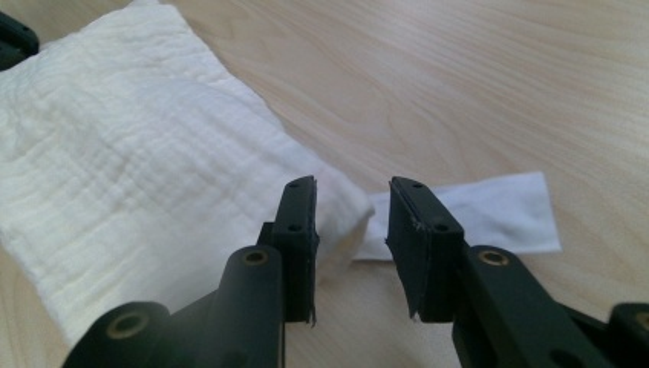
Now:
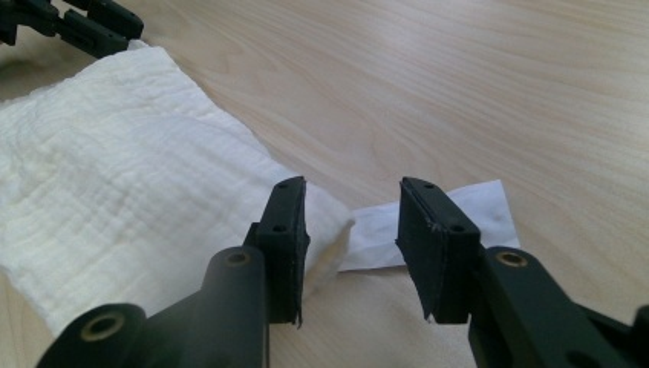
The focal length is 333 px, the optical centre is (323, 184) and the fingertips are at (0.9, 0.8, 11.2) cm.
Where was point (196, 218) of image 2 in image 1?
[201, 192]
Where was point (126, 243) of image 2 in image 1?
[124, 212]
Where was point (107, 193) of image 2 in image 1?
[107, 158]
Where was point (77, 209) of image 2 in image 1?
[74, 172]
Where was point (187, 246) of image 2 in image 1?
[190, 221]
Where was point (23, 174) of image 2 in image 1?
[20, 130]
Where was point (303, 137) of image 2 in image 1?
[315, 107]
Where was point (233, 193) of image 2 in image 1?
[242, 170]
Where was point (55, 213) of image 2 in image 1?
[52, 175]
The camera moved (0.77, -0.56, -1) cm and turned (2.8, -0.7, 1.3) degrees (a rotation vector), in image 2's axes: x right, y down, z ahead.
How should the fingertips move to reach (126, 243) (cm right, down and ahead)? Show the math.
In image 1: (124, 212)
Lens distortion: small
With the camera's turn undone = (124, 212) rotated by (-2.8, 0.7, -1.3) degrees = (129, 233)
Parallax in y = 233 - 243 = -10 px
Pixels from centre = 233 - 184 = 49 px
Depth = (focal length · move down - pixels from centre · move ahead) / parallax = (333 · (-0.56) - 49 · (-1)) / (-10) = (-186.48 - (-49)) / (-10) = -137.48 / (-10) = 13.7 cm
Right of the camera = (x - centre x) · depth / focal length = (126 - 323) · 13.7 / 333 = -8.1 cm
Down from the camera = (y - centre y) · depth / focal length = (243 - 184) · 13.7 / 333 = 2.4 cm
From the fingertips = (right, down, depth) - fingertips = (-8.1, 2.4, 13.7) - (0.9, 0.8, 11.2) = (-9.0, 1.6, 2.5) cm
Between the fingers? no
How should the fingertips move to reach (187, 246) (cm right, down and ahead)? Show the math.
In image 1: (190, 221)
Lens distortion: small
With the camera's turn undone = (190, 221) rotated by (-2.8, 0.7, -1.3) degrees = (195, 240)
Parallax in x = 195 - 187 = 8 px, too small to triangulate
Estimated depth ≈ 12.0 cm
Right of the camera = (x - centre x) · depth / focal length = (187 - 323) · 12.0 / 333 = -4.9 cm
Down from the camera = (y - centre y) · depth / focal length = (246 - 184) · 12.0 / 333 = 2.2 cm
From the fingertips = (right, down, depth) - fingertips = (-4.9, 2.2, 12.0) - (0.9, 0.8, 11.2) = (-5.8, 1.4, 0.8) cm
Between the fingers? no
